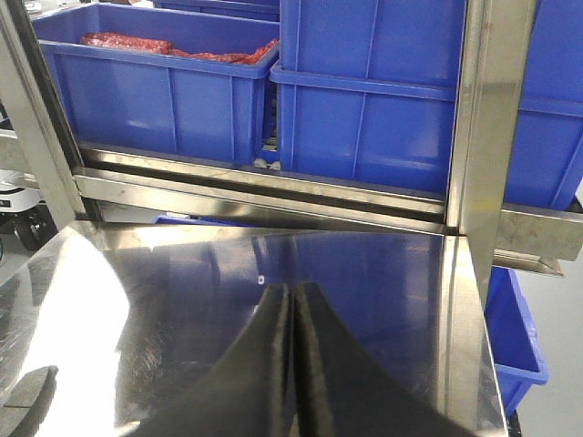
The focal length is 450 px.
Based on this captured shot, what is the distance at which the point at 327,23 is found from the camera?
59.9 cm

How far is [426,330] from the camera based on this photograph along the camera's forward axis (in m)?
0.476

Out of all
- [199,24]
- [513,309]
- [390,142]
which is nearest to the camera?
[390,142]

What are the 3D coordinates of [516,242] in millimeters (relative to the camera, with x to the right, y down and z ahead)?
(325, 54, 655)

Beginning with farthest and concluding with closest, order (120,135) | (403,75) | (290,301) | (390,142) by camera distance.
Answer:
1. (120,135)
2. (390,142)
3. (403,75)
4. (290,301)

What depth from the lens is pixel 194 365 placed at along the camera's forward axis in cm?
46.0

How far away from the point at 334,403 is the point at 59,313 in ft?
1.856

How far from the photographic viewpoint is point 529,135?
2.013ft

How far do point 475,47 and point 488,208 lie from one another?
0.205 m

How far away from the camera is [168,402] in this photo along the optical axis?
426 millimetres

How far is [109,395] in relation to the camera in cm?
43.8

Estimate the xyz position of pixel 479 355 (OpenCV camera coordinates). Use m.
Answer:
(0.183, 0.148, 0.444)

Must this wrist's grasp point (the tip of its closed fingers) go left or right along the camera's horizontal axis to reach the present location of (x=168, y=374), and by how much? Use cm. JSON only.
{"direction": "left", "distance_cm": 12.4}

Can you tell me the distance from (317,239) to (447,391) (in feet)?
0.896

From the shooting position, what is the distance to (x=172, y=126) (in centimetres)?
73.4

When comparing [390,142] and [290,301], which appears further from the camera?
[390,142]

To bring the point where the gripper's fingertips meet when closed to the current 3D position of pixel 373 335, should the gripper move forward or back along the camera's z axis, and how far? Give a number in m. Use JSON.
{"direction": "forward", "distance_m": 0.356}

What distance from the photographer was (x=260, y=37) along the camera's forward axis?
0.955m

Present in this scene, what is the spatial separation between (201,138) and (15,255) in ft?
6.029

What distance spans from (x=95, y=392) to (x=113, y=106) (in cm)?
46.8

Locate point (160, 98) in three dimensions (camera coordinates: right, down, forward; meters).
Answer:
(-0.207, -0.168, 0.713)

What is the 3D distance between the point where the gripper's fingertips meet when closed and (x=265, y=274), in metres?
0.463

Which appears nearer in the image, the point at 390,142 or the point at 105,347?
the point at 105,347

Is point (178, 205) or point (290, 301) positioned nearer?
point (290, 301)

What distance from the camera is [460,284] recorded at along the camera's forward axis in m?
0.532

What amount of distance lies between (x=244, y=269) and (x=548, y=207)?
0.450 metres

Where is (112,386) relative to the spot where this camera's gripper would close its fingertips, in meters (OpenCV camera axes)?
(-0.177, 0.149, 0.326)
